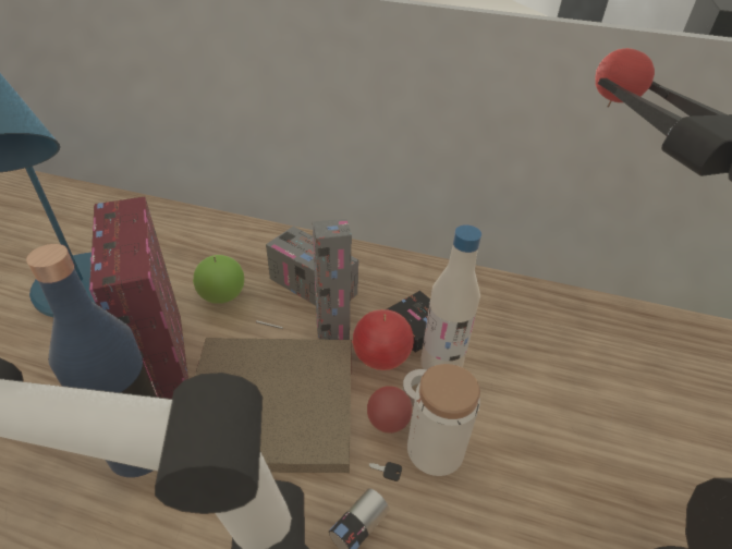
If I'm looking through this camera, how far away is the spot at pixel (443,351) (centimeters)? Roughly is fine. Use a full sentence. The spot at pixel (443,351) lies at roughly 68 cm from the camera.
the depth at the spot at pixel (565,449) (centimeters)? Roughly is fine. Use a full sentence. The z-distance from the camera to the spot at pixel (565,449) is 64 cm.
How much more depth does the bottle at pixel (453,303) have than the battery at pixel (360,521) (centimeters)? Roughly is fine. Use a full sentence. From the viewpoint, the bottle at pixel (453,303) is farther than the battery at pixel (360,521) by approximately 9 cm.
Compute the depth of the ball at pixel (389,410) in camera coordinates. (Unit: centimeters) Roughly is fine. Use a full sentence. The camera sees the ball at pixel (389,410) at a depth of 62 cm.
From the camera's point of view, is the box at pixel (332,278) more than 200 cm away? No.
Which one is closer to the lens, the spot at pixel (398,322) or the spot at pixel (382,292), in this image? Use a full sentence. When the spot at pixel (398,322) and the spot at pixel (382,292) are compared by distance to the camera, the closer is the spot at pixel (398,322).
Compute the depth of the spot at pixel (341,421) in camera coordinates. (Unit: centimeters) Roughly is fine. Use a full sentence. The spot at pixel (341,421) lies at roughly 64 cm from the camera.
